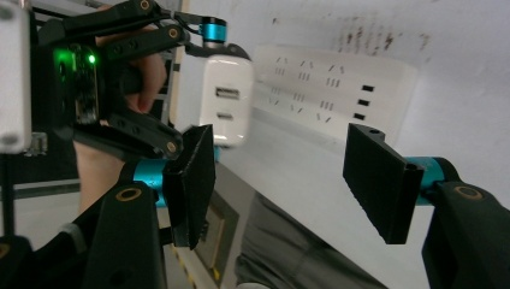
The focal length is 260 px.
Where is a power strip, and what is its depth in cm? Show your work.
Location: (336, 90)
Edge pixels: (325, 134), (337, 53)
Size in pixels = √((337 - 325)² + (134 - 53)²) = 82 px
Real size ≈ 8.8 cm
Distance from the camera = focal length × real size / size in pixels = 260 × 8.8 / 82 = 27.9 cm
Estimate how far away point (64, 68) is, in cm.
15.2
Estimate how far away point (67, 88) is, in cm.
15.6
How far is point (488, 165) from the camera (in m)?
0.208
